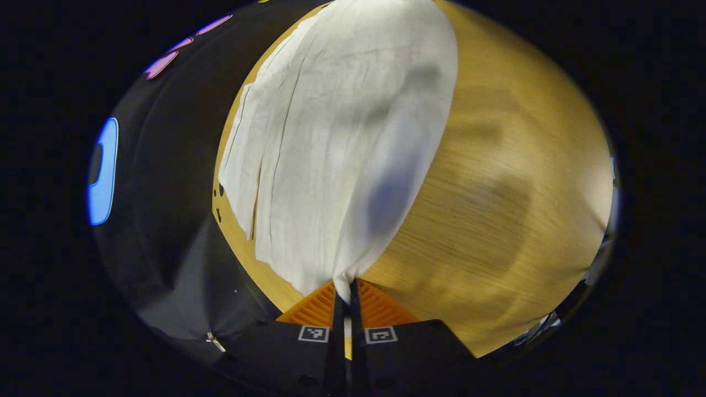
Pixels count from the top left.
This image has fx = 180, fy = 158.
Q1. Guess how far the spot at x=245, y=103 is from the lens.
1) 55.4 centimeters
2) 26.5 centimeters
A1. 2

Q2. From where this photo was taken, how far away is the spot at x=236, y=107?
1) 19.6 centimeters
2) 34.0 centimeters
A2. 2

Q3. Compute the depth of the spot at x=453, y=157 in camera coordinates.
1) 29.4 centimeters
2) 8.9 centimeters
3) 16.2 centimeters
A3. 2

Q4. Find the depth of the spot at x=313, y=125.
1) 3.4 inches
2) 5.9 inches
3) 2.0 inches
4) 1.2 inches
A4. 2

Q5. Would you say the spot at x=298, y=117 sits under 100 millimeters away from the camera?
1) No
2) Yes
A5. 1

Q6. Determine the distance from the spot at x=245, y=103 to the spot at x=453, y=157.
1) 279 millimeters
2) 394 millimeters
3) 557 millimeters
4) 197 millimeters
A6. 2

